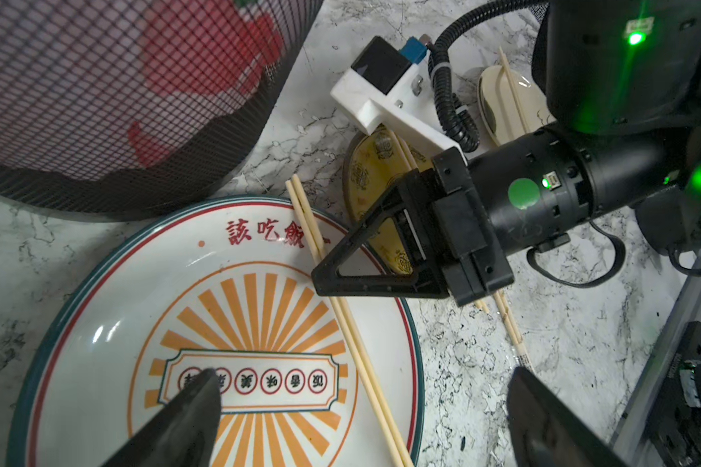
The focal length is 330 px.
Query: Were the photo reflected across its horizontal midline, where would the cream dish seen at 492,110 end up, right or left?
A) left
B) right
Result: B) right
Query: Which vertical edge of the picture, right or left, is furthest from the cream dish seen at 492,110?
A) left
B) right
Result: A) left
